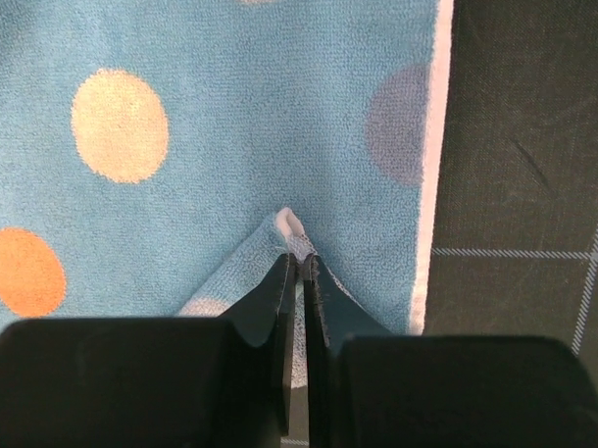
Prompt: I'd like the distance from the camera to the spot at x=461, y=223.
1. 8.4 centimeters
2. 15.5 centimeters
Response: 2. 15.5 centimeters

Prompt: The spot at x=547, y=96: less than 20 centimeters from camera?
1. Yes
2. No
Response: 1. Yes

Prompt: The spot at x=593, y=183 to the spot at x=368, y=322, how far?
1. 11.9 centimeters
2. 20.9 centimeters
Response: 1. 11.9 centimeters

